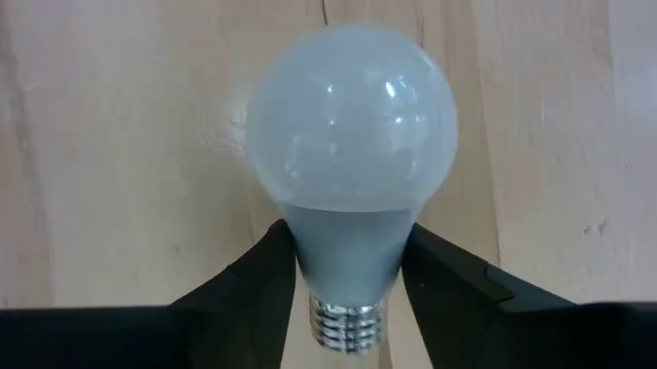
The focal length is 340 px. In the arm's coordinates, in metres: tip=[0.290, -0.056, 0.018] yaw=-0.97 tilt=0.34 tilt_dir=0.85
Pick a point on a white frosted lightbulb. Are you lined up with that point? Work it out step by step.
White frosted lightbulb: pixel (352, 122)
Spot straight below the gripper: (359, 239)
Offset right in the picture ≈ -0.003 m
Offset up in the picture ≈ 0.035 m
Picture right, in the arm's axes = (cos(yaw), sin(yaw)) = (cos(-0.97), sin(-0.97)) = (0.565, -0.825)
Picture up, in the arm's axes = (-sin(yaw), cos(yaw)) = (0.825, 0.565)
Move = offset right × picture right + offset up × picture up = -0.003 × (0.565, -0.825) + 0.035 × (0.825, 0.565) = (0.027, 0.022) m
Goal = tip + move = (0.290, -0.056) + (0.027, 0.022) = (0.317, -0.034) m
Distance to move = √(0.027² + 0.022²) = 0.035 m
Lined up (within 0.02 m)? 0.035 ≥ 0.02, so no
